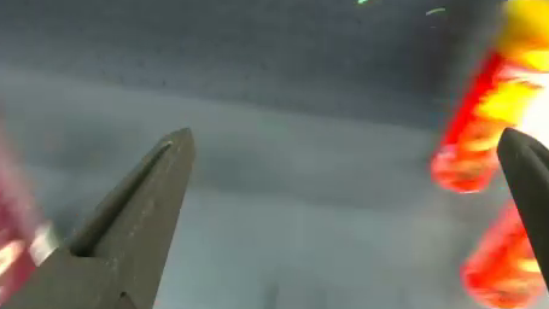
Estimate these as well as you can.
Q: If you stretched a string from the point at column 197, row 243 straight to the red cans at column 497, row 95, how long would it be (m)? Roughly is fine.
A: 0.31 metres
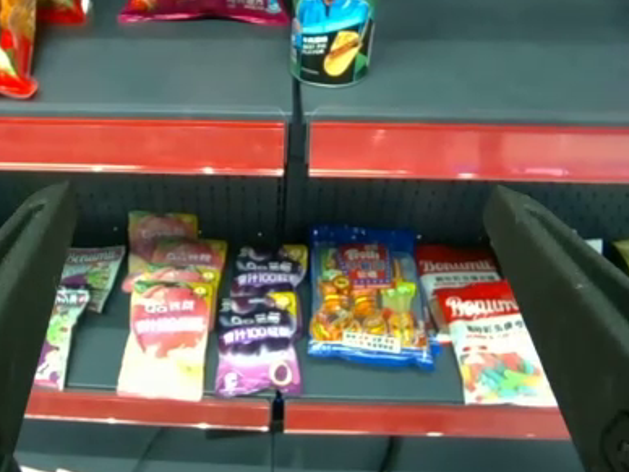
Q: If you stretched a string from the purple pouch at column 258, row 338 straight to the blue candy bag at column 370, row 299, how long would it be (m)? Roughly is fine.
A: 0.17 metres
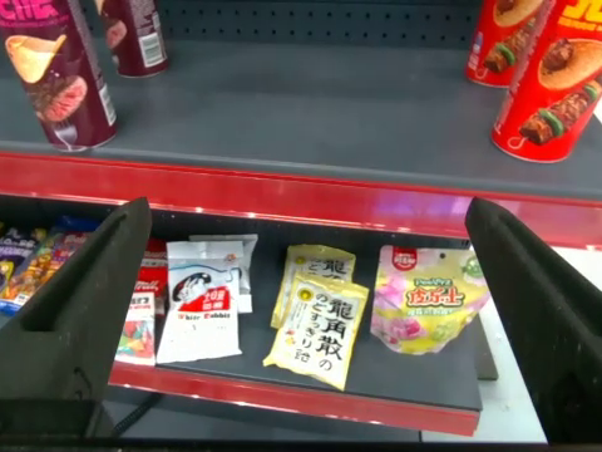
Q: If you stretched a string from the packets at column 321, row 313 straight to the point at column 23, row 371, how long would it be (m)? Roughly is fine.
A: 0.68 metres
